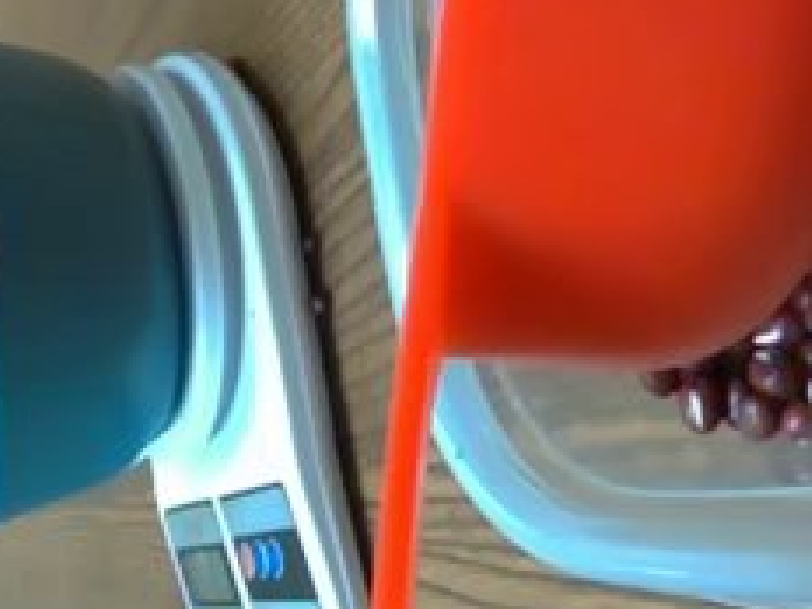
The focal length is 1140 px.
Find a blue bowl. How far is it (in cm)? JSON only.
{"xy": [47, 236], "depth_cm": 32.0}
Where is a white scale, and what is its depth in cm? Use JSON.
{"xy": [250, 481], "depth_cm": 38.0}
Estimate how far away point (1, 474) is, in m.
0.334
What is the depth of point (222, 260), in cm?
35.3
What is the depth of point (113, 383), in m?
0.344
